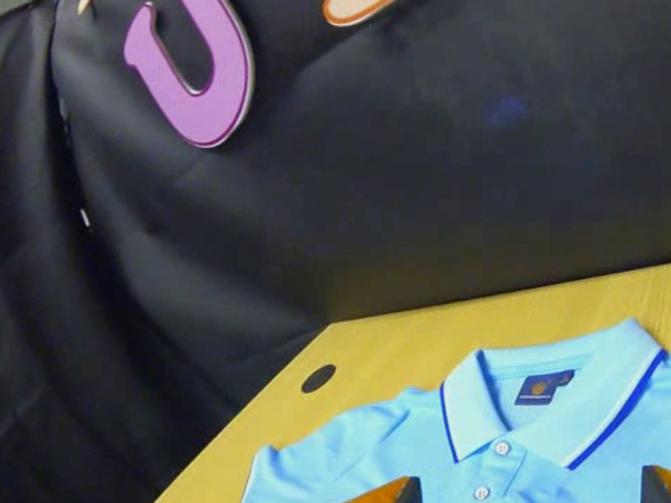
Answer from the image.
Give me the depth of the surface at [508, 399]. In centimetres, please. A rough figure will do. The surface at [508, 399] sits about 28 centimetres away.
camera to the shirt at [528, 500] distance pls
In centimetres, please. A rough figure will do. The camera is 18 centimetres from the shirt at [528, 500].
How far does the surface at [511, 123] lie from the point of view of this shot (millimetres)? 325 millimetres, roughly.
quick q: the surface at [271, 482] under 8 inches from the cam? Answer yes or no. No.
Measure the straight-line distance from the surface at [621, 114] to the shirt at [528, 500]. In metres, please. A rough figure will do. About 0.30 metres.
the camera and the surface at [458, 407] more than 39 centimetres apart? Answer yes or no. No.
